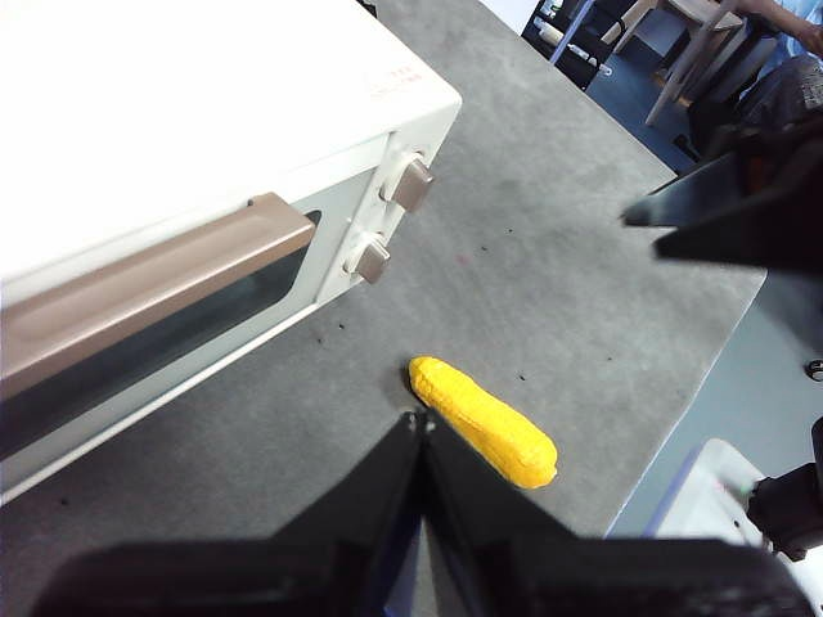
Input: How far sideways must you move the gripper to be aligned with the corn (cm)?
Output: right: 4.4 cm
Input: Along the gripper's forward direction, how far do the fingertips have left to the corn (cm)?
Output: around 26.9 cm
